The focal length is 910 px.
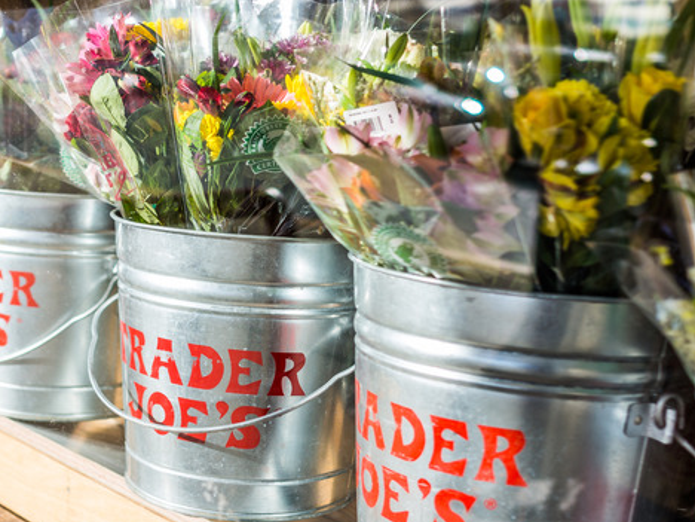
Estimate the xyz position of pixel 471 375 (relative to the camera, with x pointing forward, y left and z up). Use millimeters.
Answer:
(692, -92, -85)

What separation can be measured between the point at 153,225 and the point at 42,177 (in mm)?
366

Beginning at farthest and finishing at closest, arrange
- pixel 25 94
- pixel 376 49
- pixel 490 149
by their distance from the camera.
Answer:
pixel 25 94
pixel 376 49
pixel 490 149

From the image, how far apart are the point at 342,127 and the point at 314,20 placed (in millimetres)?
270

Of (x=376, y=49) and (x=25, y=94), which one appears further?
(x=25, y=94)

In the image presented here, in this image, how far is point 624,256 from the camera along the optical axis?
0.64m

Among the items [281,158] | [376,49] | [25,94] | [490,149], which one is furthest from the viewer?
[25,94]

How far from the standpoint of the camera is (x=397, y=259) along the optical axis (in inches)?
29.1

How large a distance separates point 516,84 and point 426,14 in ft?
1.34

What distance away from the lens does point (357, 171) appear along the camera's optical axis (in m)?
0.72

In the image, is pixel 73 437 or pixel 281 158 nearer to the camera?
pixel 281 158

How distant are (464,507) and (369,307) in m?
0.18

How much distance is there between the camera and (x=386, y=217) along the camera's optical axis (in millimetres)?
717

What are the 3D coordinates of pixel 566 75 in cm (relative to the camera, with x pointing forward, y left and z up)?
(67, -16, 13)

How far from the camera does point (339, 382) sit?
0.95 meters

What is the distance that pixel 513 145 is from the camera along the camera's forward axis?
0.63 meters

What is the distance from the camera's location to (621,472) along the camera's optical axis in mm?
691

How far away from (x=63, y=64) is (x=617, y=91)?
69cm

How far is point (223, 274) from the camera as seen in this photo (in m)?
0.90

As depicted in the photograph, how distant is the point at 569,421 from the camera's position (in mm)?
677

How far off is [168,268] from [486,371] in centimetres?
38

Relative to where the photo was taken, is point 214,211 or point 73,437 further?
point 73,437

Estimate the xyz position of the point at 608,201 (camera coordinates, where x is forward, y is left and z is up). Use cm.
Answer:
(63, -17, 4)
